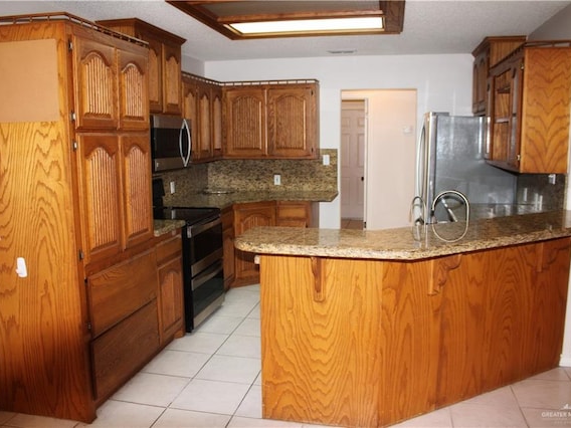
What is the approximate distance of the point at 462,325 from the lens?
2831 millimetres

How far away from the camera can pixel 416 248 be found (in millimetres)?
2398

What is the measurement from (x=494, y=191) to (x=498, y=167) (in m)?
0.29

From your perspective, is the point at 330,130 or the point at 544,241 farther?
the point at 330,130

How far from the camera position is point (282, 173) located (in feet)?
19.0

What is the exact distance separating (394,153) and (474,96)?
2.13 meters

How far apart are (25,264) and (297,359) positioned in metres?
1.44

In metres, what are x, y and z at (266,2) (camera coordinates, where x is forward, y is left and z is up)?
(3.49, 0.12, 1.40)

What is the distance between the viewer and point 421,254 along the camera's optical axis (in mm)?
2371

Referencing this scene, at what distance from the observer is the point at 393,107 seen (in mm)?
7132

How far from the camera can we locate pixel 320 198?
5.20m

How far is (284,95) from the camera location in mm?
5336

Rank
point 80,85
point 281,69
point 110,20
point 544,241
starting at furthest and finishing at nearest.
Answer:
point 281,69
point 110,20
point 544,241
point 80,85

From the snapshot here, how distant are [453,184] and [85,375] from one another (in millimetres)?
3282

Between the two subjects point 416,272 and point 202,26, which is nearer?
point 416,272

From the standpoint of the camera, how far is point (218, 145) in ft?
17.7

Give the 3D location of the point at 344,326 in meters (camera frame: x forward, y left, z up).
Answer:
(2.60, -0.29, -0.55)

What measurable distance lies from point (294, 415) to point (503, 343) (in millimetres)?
1267

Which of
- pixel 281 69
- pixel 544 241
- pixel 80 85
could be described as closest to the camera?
pixel 80 85

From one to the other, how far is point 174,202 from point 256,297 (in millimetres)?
1182

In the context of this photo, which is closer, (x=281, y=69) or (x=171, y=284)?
(x=171, y=284)

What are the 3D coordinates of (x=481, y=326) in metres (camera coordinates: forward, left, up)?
(2.91, -1.07, -0.61)

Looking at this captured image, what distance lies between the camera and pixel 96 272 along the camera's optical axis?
273 centimetres
